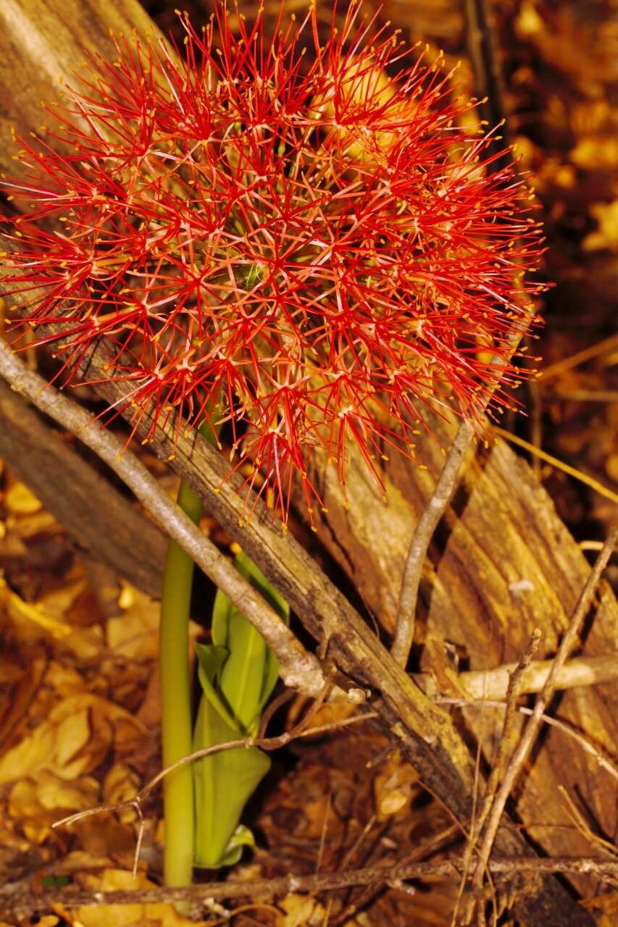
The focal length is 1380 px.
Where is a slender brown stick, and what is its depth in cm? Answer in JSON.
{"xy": [544, 699], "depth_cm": 47.3}
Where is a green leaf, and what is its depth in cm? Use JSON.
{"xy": [221, 786], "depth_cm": 49.8}
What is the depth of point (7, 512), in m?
0.658
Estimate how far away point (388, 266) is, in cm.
43.3
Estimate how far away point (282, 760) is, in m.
0.581
